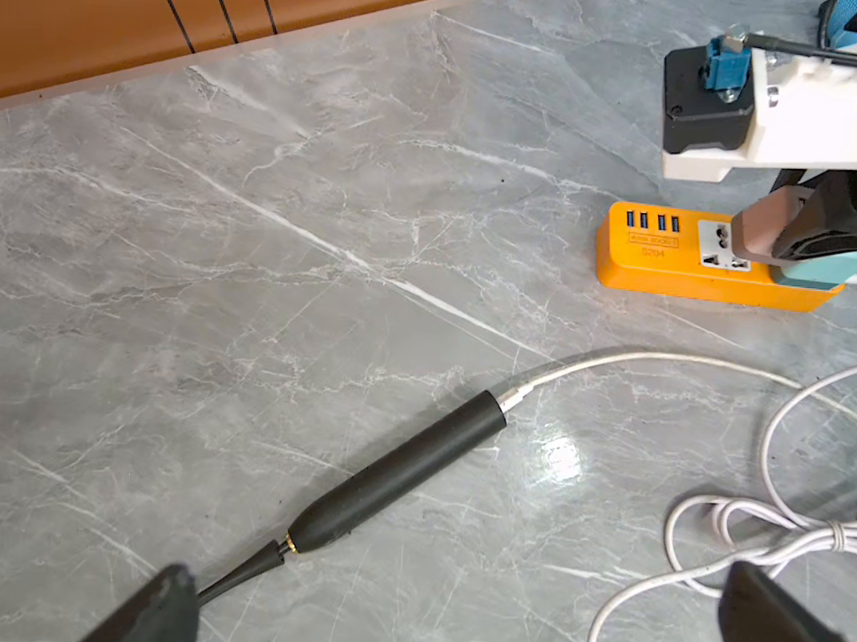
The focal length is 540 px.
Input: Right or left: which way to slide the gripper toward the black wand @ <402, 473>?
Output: It's left for the black wand @ <402, 473>.
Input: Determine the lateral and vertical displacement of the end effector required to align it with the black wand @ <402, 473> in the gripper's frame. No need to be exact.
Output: The gripper should go 4 centimetres left and 14 centimetres down.
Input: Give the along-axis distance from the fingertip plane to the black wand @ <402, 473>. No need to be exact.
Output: 17 centimetres ahead.
